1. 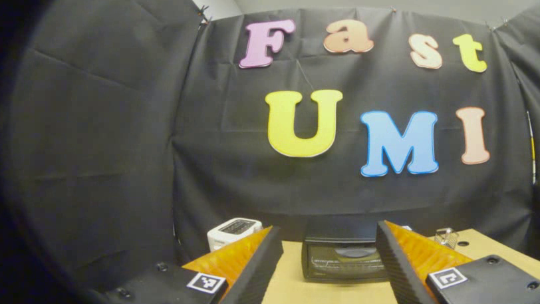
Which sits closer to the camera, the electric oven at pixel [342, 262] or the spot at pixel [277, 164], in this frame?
the electric oven at pixel [342, 262]
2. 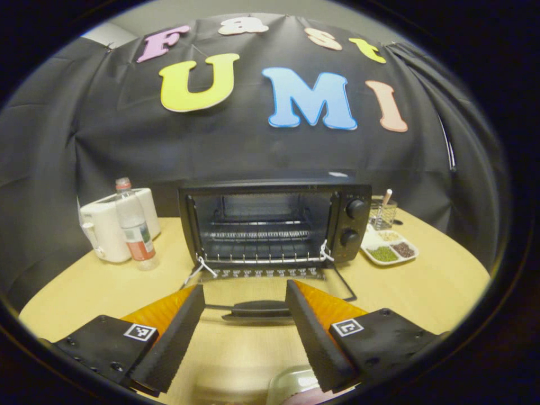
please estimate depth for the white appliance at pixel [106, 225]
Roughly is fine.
28 centimetres
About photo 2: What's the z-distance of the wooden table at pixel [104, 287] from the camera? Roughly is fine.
22 centimetres
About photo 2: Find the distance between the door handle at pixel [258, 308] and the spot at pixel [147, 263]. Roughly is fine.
28 centimetres
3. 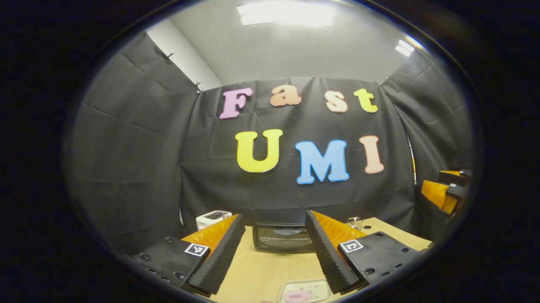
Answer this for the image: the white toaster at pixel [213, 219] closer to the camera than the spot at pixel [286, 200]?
yes
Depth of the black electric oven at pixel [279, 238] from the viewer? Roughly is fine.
47 centimetres
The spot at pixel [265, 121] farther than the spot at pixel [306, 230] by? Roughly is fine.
59 centimetres
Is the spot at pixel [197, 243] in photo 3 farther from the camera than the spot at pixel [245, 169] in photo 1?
no
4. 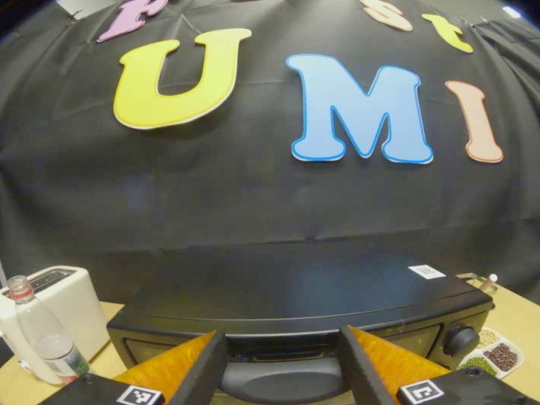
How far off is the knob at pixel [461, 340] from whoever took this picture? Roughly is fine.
13 centimetres
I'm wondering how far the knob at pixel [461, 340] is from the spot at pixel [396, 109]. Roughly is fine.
55 centimetres
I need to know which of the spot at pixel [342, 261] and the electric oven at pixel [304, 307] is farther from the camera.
the spot at pixel [342, 261]
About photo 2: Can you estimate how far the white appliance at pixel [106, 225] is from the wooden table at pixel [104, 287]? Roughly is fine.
17 centimetres
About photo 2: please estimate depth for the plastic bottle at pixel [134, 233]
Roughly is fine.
29 centimetres
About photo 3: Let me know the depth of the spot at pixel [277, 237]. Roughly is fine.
48 centimetres
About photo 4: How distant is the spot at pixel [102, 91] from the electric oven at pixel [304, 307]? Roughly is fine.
71 centimetres
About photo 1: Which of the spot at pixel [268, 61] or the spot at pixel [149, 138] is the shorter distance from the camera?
the spot at pixel [149, 138]
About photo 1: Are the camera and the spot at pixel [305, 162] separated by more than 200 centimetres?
no
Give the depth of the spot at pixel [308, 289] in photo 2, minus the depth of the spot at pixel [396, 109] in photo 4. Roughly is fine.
-36 centimetres
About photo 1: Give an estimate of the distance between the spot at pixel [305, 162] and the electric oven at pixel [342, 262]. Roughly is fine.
50 centimetres
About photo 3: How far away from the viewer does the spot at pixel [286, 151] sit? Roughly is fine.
92 centimetres
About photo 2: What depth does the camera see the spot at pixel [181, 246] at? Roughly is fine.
44 centimetres
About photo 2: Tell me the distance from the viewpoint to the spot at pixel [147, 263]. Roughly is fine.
32 centimetres
